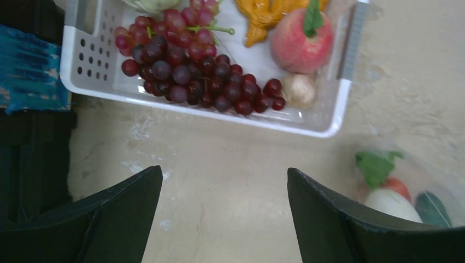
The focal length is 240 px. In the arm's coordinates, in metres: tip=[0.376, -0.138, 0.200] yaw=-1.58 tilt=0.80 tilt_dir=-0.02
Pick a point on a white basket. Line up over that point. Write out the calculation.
White basket: at (94, 78)
Where the gripper would land: (227, 144)
Offset right in the picture ≈ -0.156 m
Offset up in the picture ≈ 0.082 m
Picture right, in the arm's axes = (cos(yaw), sin(yaw)) = (cos(-1.58), sin(-1.58)) = (-0.009, -1.000)
Picture up, in the arm's axes = (-sin(yaw), cos(yaw)) = (1.000, -0.009)
Move = offset right × picture right + offset up × picture up = -0.156 × (-0.009, -1.000) + 0.082 × (1.000, -0.009) = (0.083, 0.155) m
Target = tip + move = (0.376, -0.138) + (0.083, 0.155) = (0.459, 0.017) m
Distance to move = √(0.083² + 0.155²) = 0.176 m
Lined up before moving (within 0.02 m)? 0.176 ≥ 0.02, so no
